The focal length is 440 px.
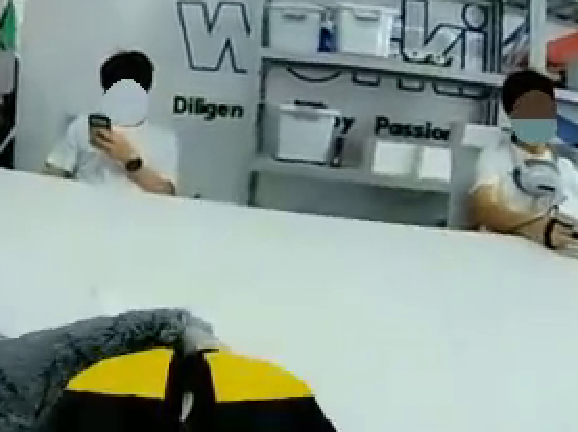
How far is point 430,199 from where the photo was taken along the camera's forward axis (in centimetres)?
265.2

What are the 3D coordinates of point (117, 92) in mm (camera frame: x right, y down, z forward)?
(-663, -476, 1576)

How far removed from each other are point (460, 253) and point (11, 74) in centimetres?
252.1

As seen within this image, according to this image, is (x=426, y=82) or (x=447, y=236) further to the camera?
(x=426, y=82)

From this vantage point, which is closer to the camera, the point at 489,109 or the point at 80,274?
the point at 80,274

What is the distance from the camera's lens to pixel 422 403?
17.03 inches

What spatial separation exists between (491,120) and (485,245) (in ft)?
6.399

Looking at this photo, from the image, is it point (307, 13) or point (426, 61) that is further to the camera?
point (426, 61)

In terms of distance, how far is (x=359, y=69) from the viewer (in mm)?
2618

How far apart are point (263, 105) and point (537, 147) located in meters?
1.673

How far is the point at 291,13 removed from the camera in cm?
205.5

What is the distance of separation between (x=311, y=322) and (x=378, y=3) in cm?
246.5

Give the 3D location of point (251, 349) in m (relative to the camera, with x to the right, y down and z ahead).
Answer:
(-0.039, 0.159, 0.506)

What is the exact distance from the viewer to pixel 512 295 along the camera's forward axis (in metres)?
0.719

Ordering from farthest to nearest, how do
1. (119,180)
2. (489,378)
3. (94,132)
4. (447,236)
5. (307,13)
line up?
(307,13) → (119,180) → (94,132) → (447,236) → (489,378)

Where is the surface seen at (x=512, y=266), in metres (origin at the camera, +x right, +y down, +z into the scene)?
(0.488, 0.125, 0.871)

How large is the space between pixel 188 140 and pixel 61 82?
0.916 m

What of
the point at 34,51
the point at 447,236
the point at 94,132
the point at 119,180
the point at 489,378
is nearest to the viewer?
the point at 489,378

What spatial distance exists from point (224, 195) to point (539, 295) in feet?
7.444

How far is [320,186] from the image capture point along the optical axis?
8.673 ft

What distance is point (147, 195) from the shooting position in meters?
1.100

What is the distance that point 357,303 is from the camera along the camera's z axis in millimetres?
661

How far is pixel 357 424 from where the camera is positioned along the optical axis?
395mm
